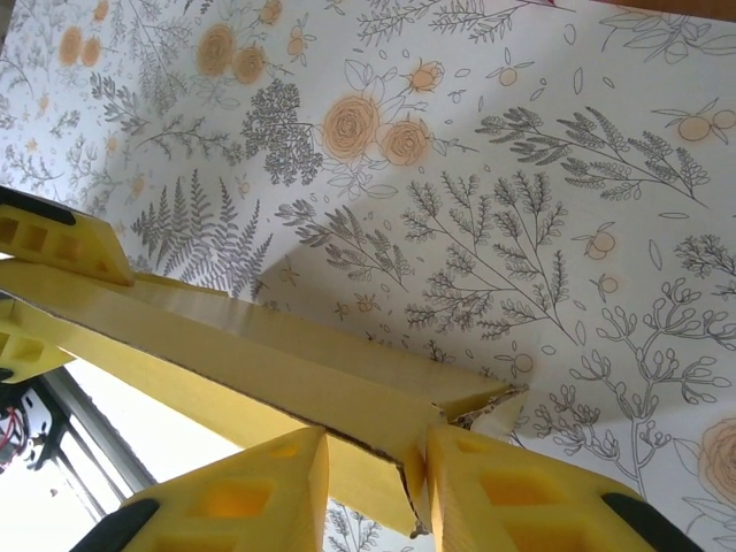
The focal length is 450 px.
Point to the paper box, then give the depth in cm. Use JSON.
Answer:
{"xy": [231, 345], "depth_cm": 13.6}

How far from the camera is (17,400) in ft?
1.47

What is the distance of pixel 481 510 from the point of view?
0.196ft

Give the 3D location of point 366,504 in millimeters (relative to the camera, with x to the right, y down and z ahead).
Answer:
(-1, 54, 106)

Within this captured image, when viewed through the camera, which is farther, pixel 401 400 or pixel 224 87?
pixel 224 87

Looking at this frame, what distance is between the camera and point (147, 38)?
386 mm

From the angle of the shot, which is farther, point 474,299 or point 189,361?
point 474,299

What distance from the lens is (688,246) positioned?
194 mm

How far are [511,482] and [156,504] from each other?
0.05 m

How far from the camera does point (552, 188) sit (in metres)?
0.22

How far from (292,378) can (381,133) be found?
7.47 inches

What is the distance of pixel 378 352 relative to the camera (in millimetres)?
225

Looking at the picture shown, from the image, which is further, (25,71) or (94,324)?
(25,71)

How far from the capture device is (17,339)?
194 millimetres

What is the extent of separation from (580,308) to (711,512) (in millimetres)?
97

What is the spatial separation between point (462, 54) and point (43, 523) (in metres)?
0.55

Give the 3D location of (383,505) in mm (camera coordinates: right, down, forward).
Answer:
(3, 53, 103)

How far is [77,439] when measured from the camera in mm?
411
